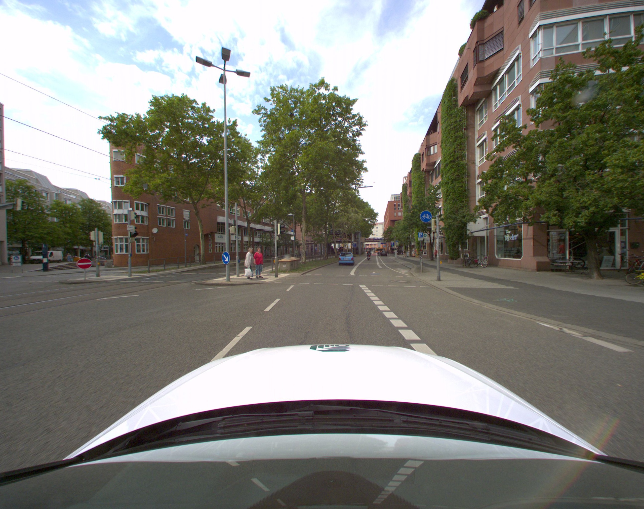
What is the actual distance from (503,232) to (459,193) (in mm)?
5284

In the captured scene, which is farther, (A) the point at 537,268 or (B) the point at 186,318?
(A) the point at 537,268

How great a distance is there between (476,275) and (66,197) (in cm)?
8945

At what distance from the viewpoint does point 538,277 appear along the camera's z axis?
1332 centimetres

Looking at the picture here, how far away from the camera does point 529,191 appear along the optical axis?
11.9 meters

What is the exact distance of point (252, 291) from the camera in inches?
362

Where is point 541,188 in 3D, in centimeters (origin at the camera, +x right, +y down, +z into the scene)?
(1009, -301, 1132)

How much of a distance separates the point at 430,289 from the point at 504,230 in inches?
607

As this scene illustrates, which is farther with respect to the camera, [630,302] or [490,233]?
[490,233]

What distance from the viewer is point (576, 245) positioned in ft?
55.7

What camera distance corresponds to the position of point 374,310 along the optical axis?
6.26 metres

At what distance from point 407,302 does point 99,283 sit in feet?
54.2

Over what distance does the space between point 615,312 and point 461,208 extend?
65.9 ft

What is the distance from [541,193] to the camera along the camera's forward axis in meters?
11.3

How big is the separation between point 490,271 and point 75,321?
20.5 metres

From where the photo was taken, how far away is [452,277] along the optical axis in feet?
43.7

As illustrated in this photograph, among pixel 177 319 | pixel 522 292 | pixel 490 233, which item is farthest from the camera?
pixel 490 233

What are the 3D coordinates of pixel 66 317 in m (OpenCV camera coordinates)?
(-6.28, 1.54, 5.82)

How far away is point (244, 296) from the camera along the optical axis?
27.4ft

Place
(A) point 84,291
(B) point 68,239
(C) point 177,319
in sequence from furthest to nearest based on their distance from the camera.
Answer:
1. (B) point 68,239
2. (A) point 84,291
3. (C) point 177,319

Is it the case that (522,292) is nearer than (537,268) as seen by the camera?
Yes

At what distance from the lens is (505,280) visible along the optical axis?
1187 cm

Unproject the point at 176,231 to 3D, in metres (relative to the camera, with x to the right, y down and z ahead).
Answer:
(-24.96, -3.55, 40.18)
